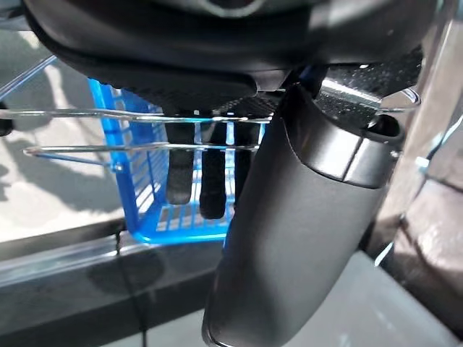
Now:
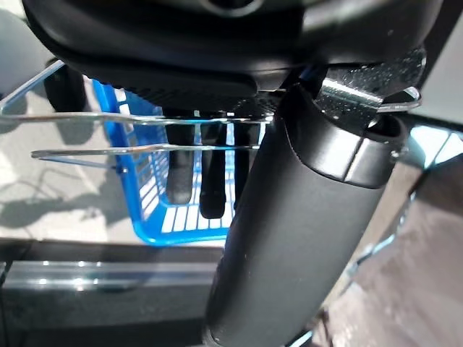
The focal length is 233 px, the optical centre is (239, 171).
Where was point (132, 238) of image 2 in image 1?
hidden
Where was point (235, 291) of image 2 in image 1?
on the gripper
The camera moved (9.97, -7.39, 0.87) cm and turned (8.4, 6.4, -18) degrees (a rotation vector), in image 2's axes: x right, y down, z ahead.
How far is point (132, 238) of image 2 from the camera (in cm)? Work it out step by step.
In image 1: hidden, so can't triangulate
Depth by eye: about 70.8 cm
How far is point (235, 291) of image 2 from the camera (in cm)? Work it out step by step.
In image 1: it moves with the camera, so can't triangulate
Depth by eye: about 8.6 cm
